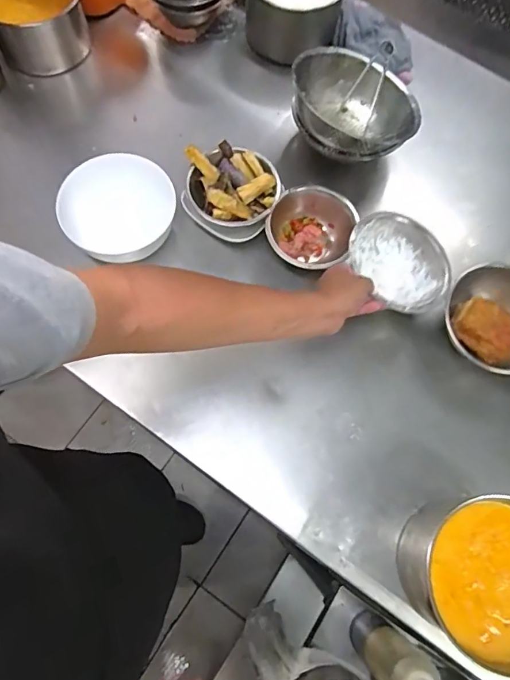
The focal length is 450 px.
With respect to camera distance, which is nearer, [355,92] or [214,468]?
[214,468]

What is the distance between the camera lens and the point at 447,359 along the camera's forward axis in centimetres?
79.5

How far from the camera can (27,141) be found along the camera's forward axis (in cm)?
86.7

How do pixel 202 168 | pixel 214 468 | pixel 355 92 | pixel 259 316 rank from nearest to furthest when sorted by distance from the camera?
1. pixel 259 316
2. pixel 214 468
3. pixel 202 168
4. pixel 355 92

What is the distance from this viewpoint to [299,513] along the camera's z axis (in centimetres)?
67.6

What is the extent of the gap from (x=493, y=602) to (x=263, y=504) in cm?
31.4

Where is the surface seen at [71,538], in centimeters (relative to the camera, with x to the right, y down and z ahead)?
(-30.1, 32.6, 73.6)

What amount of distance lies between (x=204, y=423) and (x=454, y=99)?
822mm

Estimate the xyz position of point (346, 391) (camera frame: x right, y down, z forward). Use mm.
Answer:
(145, 83, 729)

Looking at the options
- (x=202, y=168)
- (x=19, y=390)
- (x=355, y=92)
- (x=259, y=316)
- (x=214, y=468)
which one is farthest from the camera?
(x=19, y=390)

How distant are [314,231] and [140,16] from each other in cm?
64.0

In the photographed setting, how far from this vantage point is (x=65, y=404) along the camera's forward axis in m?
1.521

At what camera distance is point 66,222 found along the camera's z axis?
0.701m

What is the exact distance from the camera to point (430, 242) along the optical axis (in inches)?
29.60

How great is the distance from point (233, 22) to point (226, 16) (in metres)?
0.021

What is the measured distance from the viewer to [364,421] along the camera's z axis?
0.717 m

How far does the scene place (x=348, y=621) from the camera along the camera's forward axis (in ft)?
2.333

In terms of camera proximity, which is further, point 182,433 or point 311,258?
point 311,258

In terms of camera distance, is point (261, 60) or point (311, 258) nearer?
point (311, 258)

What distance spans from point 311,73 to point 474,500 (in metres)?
0.761

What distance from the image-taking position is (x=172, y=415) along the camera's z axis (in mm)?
701

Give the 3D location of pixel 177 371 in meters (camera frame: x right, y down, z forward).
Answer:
(-0.124, 0.049, 0.717)

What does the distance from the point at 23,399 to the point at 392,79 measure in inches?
54.58
